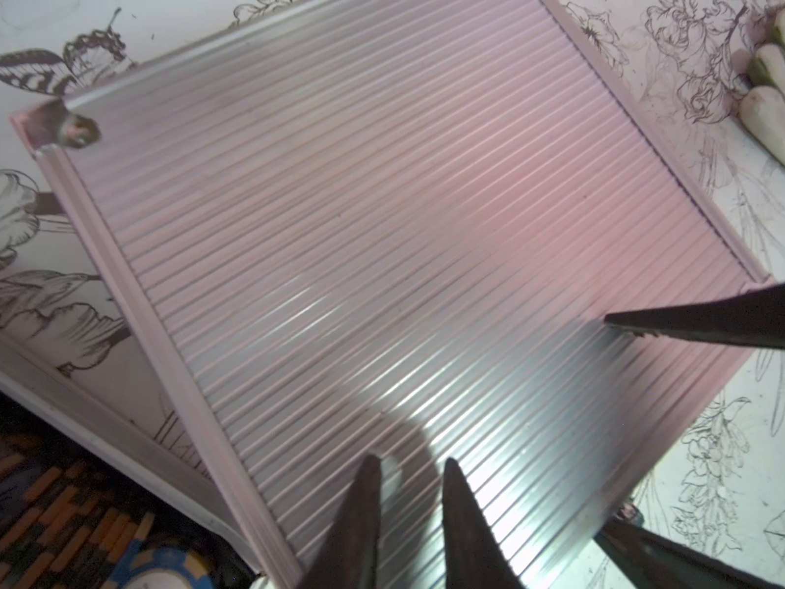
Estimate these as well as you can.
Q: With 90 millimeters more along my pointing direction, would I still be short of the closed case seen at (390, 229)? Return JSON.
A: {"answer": false}
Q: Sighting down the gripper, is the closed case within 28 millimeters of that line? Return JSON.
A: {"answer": false}
